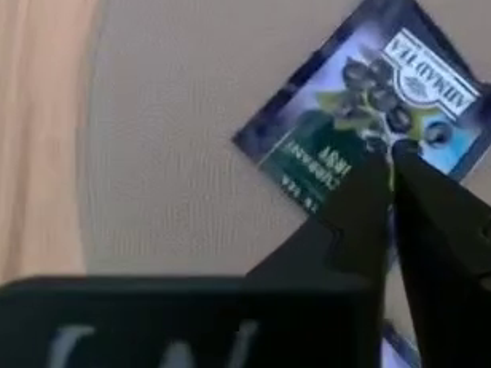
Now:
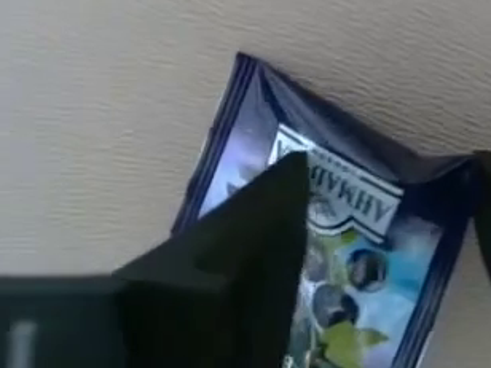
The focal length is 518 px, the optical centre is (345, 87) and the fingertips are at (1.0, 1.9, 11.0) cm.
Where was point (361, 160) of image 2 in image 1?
[456, 67]
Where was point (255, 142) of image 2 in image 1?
[378, 35]
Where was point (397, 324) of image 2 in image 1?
[443, 169]
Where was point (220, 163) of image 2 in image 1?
[346, 42]
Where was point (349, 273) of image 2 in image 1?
[426, 133]
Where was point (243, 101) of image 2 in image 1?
[378, 5]
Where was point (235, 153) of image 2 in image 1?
[360, 39]
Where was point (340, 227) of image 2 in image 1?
[428, 104]
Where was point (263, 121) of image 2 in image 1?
[390, 23]
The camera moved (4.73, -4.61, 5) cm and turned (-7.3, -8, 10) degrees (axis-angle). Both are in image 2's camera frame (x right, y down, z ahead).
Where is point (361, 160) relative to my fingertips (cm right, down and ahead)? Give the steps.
Same point in image 1: (456, 67)
Lens distortion: small
With the camera's turn undone = (456, 67) rotated by (7.3, 8, -10) degrees = (525, -29)
Shift in y = -29 - 160 = -189 px
Pixels from centre = -29 - 87 = -116 px
Depth = (focal length * move down - pixels from centre * move ahead) / shift = (518 * (-4.61) - (-116) * 5) / (-189) = (-2387.98 - (-580)) / (-189) = -1807.98 / (-189) = 9.6 cm
Right of the camera = (x - centre x) * depth / focal length = (361 - 345) * 9.6 / 518 = 0.3 cm
Down from the camera = (y - centre y) * depth / focal length = (160 - 87) * 9.6 / 518 = 1.4 cm
From the fingertips = (right, down, depth) - fingertips = (0.3, 1.4, 9.6) - (1.0, 1.9, 11.0) = (-0.7, -0.5, -1.4) cm
If I closed now, would that point be between the fingertips? yes
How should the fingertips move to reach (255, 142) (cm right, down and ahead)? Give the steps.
Same point in image 1: (378, 35)
Lens distortion: small
With the camera's turn undone = (378, 35) rotated by (7.3, 8, -10) degrees = (437, -46)
Shift in y = -46 - 142 = -188 px
Pixels from centre = -46 - 87 = -133 px
Depth = (focal length * move down - pixels from centre * move ahead) / shift = (518 * (-4.61) - (-133) * 5) / (-188) = (-2387.98 - (-665)) / (-188) = -1722.98 / (-188) = 9.2 cm
Right of the camera = (x - centre x) * depth / focal length = (255 - 345) * 9.2 / 518 = -1.6 cm
Down from the camera = (y - centre y) * depth / focal length = (142 - 87) * 9.2 / 518 = 1.0 cm
From the fingertips = (right, down, depth) - fingertips = (-1.6, 1.0, 9.2) - (1.0, 1.9, 11.0) = (-2.6, -0.9, -1.8) cm
If I closed now, would that point be between the fingertips? maybe
